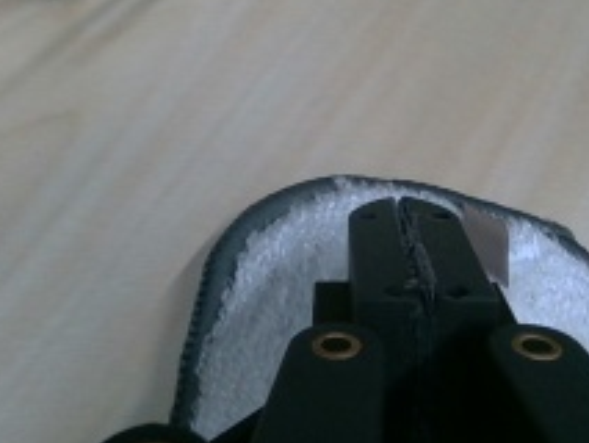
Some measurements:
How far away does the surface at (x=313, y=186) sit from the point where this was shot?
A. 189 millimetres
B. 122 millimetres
B
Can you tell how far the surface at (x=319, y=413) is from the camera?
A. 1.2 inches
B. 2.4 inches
B
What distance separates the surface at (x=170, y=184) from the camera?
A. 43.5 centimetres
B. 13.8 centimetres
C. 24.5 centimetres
B
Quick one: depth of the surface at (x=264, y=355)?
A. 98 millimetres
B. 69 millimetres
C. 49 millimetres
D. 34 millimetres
A
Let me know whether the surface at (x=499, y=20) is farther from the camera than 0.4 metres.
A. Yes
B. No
B
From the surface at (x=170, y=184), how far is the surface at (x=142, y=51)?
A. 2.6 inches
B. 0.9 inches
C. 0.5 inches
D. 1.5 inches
D
